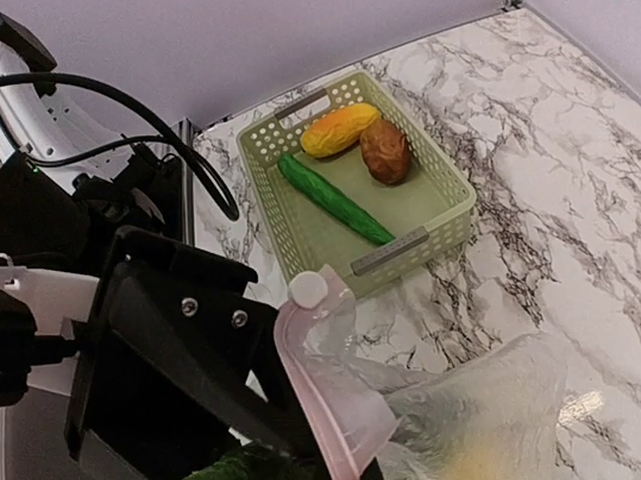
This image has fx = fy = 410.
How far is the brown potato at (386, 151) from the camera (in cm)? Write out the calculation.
Actual span: about 6.2 cm
Opposite edges: (369, 169), (403, 135)
Apparent span = sqrt((403 - 369)^2 + (169 - 135)^2) = 48 px
Depth = focal length * actual span / apparent span = 410 * 6.2 / 48 = 53.0 cm
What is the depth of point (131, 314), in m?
0.12
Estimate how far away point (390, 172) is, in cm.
49.8
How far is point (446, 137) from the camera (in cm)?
53.9
